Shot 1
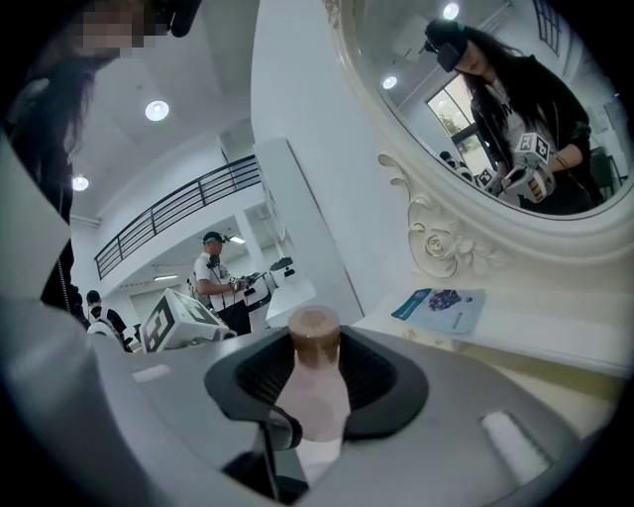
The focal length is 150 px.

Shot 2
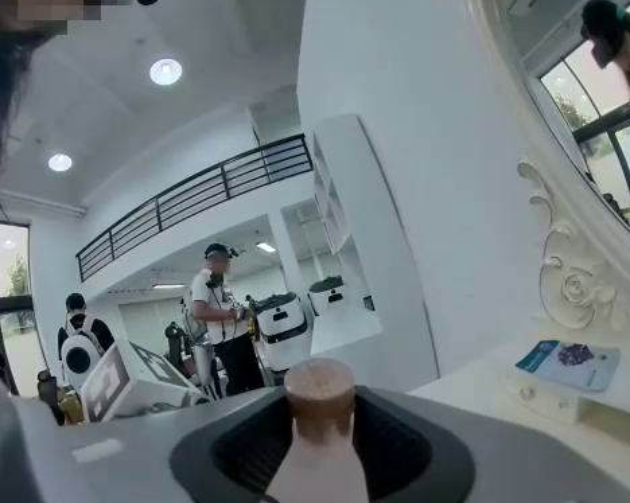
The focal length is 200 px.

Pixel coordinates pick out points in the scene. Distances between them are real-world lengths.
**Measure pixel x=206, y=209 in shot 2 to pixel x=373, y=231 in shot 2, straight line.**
~325.5 cm

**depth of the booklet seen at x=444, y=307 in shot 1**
~20.6 cm

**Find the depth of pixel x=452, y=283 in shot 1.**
~24.7 cm

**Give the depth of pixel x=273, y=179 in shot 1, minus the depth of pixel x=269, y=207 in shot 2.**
-231.7 cm

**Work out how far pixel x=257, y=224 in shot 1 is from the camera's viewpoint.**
~397.4 cm

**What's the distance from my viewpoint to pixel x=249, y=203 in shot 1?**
~291.4 cm

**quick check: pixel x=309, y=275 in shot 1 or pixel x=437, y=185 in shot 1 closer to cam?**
pixel x=437, y=185 in shot 1

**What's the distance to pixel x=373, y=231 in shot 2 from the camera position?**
~94.4 cm

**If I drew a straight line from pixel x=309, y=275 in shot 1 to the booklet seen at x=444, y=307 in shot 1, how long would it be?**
~78.6 cm

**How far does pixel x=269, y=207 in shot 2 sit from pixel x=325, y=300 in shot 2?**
~181.1 cm

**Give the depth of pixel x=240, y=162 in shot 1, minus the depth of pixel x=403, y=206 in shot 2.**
217.3 cm

